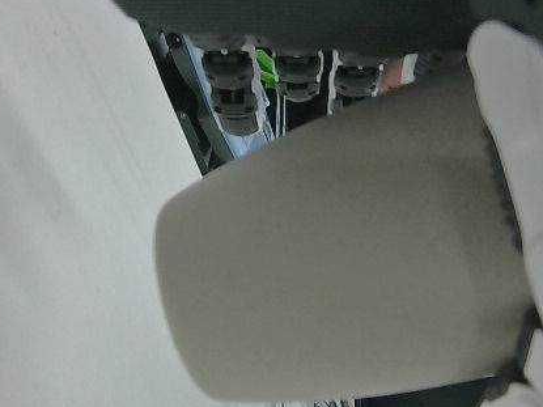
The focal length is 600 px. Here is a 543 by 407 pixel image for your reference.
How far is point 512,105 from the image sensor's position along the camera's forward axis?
0.255 ft

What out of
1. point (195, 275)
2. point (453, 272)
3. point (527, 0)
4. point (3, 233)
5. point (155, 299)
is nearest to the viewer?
point (527, 0)

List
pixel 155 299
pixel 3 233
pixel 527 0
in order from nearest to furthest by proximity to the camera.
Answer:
pixel 527 0
pixel 3 233
pixel 155 299

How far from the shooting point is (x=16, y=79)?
337mm

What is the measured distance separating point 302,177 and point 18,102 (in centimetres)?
26.5

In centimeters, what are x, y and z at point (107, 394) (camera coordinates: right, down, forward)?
(-9.5, 11.2, 35.8)

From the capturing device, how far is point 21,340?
11.74 inches

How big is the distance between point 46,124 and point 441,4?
31.5 centimetres

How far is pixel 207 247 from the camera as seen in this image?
0.410ft

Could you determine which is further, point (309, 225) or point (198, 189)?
point (198, 189)

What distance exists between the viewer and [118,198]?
42.0cm

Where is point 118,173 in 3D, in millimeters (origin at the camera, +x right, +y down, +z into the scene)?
(-107, -21, 427)

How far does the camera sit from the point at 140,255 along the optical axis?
43.4 centimetres

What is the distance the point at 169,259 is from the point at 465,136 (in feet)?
0.214

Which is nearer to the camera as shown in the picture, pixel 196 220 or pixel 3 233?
pixel 196 220

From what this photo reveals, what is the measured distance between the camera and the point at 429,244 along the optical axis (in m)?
0.106

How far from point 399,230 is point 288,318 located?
28 millimetres

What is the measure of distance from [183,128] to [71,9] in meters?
0.178

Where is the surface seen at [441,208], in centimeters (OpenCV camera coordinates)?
(3.0, 0.1, 10.6)

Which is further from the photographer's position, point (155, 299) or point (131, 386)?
point (155, 299)

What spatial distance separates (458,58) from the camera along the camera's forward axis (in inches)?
4.77

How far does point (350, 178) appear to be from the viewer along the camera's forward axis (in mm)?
114

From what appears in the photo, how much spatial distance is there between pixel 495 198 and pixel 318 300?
0.037 meters
